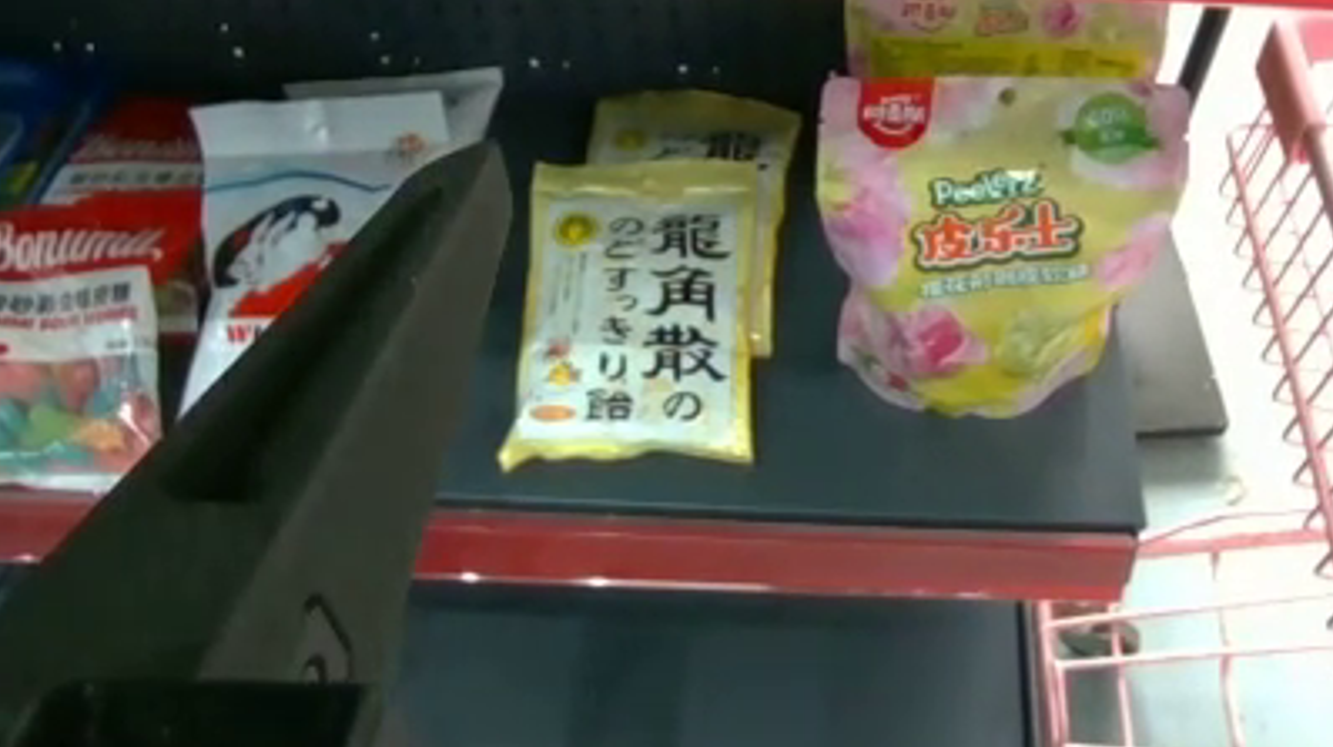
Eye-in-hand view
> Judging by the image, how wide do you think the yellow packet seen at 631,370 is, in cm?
I'd estimate 12.2 centimeters.
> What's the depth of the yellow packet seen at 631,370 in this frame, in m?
The camera is 0.597 meters from the yellow packet seen at 631,370.
